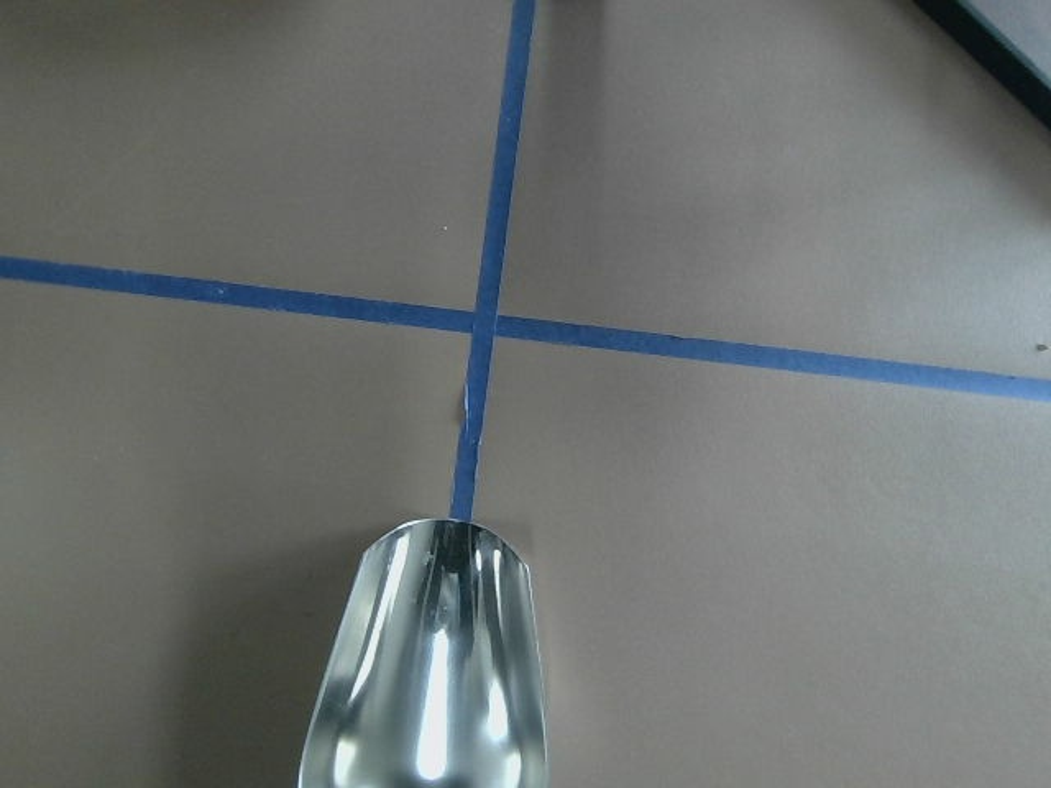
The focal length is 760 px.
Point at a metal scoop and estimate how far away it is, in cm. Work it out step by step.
Location: (432, 690)
Edges: (332, 654), (537, 654)
Size in the image = 537 - 332 = 205 px
True size: about 8.6 cm
Distance from the camera = focal length * true size / size in the image = 760 * 8.6 / 205 = 31.9 cm
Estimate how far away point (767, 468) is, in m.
0.345
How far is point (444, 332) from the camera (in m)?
0.342
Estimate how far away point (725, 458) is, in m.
0.345
